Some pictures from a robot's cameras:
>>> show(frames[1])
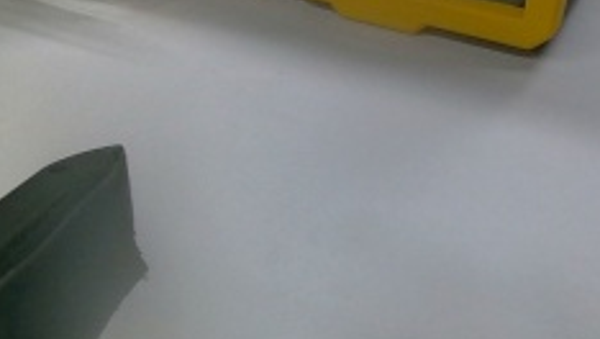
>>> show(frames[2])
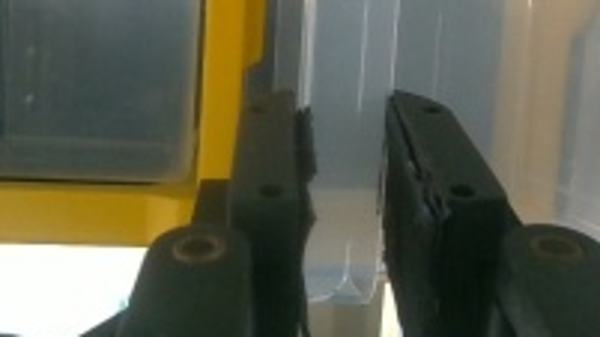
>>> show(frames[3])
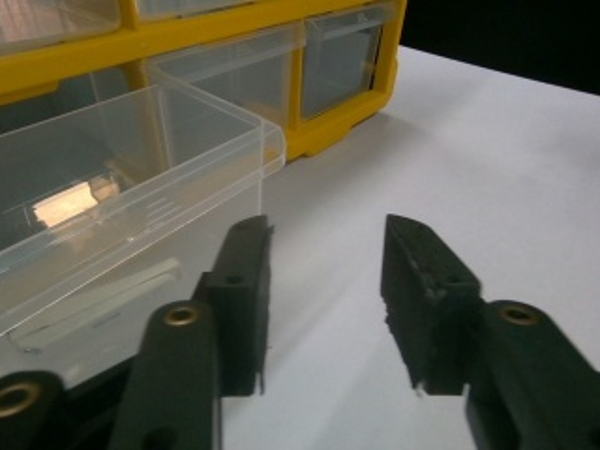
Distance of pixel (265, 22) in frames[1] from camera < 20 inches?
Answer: Yes
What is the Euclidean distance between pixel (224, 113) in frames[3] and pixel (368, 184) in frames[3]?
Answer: 6.6 inches
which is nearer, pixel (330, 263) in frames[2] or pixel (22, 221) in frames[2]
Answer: Pixel (330, 263) in frames[2]
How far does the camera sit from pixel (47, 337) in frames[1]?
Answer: 2.8 inches
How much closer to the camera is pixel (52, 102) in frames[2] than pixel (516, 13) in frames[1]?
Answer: 3.4 inches
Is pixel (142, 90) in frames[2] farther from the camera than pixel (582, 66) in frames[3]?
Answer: No
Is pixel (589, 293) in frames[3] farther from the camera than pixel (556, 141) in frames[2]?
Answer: Yes
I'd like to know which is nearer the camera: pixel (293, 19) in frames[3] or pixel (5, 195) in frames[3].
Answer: Pixel (5, 195) in frames[3]
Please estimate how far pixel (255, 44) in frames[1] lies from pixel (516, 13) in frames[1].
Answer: 5.8 inches
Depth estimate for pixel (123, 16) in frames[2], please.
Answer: 7.4 inches
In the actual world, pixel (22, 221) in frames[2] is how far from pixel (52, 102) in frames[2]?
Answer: 1.4 inches
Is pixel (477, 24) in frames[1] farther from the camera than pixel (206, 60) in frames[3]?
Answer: Yes
